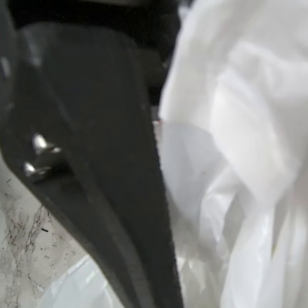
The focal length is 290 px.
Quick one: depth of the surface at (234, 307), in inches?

3 inches

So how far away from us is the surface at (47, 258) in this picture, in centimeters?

40 centimeters

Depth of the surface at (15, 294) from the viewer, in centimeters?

38 centimeters

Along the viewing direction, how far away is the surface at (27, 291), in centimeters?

38 centimeters

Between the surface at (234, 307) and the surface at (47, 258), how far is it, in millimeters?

374 millimeters

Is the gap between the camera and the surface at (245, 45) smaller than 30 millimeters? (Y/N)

N

